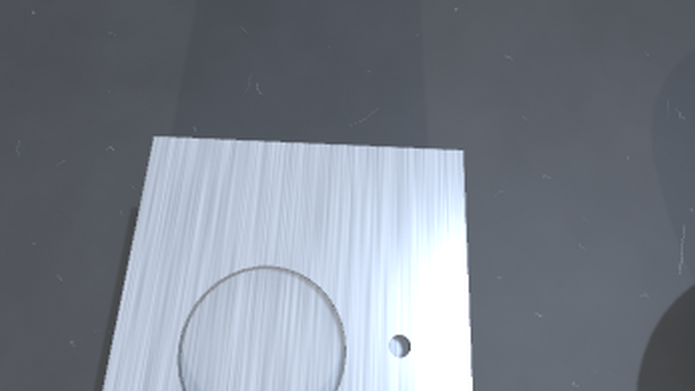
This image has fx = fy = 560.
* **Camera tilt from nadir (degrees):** 19
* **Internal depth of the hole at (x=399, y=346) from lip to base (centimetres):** 0.6
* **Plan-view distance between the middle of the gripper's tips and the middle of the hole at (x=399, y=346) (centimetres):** 2.7
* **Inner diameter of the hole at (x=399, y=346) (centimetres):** 0.7
